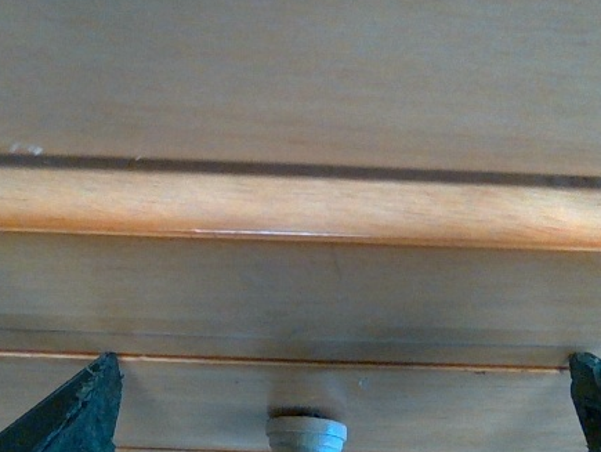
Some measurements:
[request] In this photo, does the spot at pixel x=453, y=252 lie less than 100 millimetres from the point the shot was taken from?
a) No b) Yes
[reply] b) Yes
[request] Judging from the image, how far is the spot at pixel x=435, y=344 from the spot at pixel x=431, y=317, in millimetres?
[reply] 12 millimetres
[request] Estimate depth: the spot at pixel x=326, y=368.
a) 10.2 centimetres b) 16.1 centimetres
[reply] a) 10.2 centimetres
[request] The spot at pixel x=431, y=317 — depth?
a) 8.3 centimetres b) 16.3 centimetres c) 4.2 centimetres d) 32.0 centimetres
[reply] a) 8.3 centimetres
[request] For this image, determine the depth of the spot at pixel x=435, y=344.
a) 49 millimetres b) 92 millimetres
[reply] b) 92 millimetres
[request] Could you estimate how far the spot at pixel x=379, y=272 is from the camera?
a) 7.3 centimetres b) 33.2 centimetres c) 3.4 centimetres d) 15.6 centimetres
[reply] a) 7.3 centimetres
